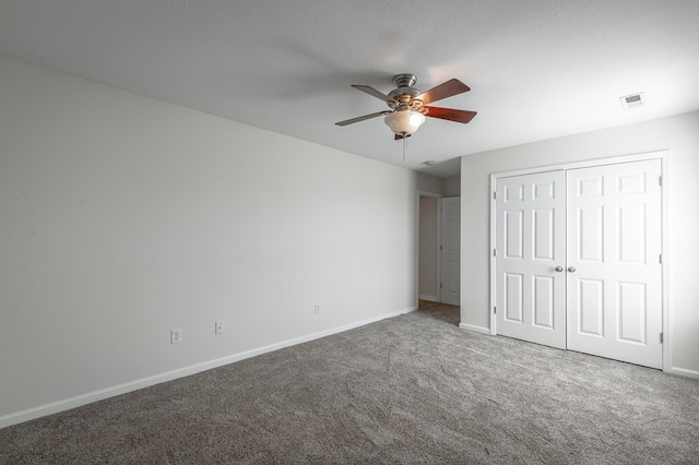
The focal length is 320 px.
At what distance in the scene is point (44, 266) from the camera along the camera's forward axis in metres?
2.21

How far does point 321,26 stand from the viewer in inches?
70.5

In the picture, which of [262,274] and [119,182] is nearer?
[119,182]

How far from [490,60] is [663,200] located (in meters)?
2.39

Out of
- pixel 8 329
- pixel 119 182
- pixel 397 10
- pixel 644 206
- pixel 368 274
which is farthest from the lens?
pixel 368 274

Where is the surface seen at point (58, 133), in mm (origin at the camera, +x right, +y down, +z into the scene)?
(-2070, -703, 2281)

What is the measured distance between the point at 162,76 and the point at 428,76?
1943 mm

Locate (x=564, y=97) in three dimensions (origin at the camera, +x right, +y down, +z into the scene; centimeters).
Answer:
(175, -110, 262)

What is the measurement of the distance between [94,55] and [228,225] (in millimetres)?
1606

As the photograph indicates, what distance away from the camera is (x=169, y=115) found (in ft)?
9.20

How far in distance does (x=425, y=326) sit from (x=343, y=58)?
357 cm

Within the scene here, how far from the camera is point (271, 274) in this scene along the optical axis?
3.51m

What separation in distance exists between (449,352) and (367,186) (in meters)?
2.45

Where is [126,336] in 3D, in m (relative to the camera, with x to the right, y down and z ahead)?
(-1.77, 0.83, 2.54)

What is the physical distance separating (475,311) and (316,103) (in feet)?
10.9

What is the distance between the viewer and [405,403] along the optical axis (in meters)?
2.39

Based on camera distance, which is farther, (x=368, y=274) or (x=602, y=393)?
(x=368, y=274)

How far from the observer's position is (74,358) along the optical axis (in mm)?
2316

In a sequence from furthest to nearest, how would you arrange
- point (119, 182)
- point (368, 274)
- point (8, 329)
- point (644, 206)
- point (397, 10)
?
point (368, 274) → point (644, 206) → point (119, 182) → point (8, 329) → point (397, 10)

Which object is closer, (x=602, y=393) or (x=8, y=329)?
(x=8, y=329)

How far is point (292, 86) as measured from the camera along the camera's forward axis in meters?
2.48

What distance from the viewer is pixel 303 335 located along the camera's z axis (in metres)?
3.79

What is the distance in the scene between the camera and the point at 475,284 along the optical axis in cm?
433
